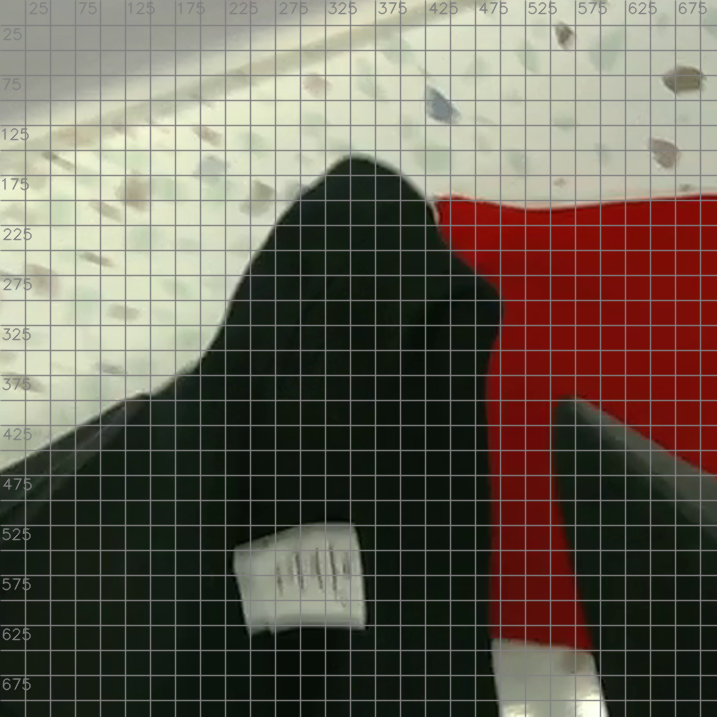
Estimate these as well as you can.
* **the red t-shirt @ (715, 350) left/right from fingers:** right: 169 mm
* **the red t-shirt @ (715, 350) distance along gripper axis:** 152 mm
